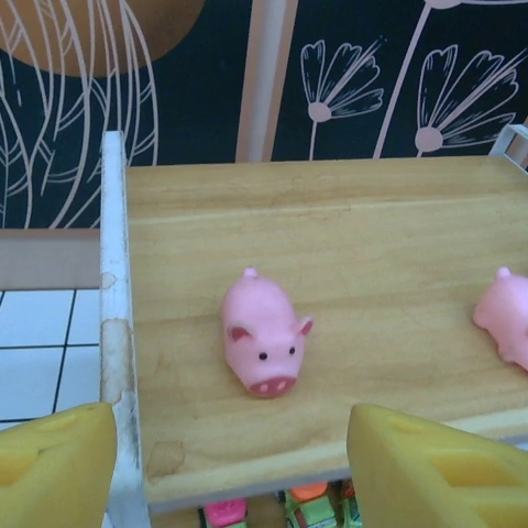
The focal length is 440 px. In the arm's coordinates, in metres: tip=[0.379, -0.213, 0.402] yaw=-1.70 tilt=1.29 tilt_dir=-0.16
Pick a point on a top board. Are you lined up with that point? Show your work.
Top board: pixel (349, 220)
Spot straight below the gripper: (208, 518)
Offset right in the image ≈ 0.076 m
Offset up in the image ≈ 0.159 m
Image right, in the arm's axes = (cos(yaw), sin(yaw)) = (cos(-1.70), sin(-1.70)) = (-0.129, -0.992)
Image up, in the arm's axes = (-sin(yaw), cos(yaw)) = (0.992, -0.129)
Move = offset right × image right + offset up × image up = 0.076 × (-0.129, -0.992) + 0.159 × (0.992, -0.129) = (0.148, -0.096) m
New position = tip + move = (0.379, -0.213) + (0.148, -0.096) = (0.527, -0.309) m
Length of the move = √(0.148² + (-0.096)²) = 0.176 m
Lined up (within 0.02 m)? 0.176 ≥ 0.02, so no
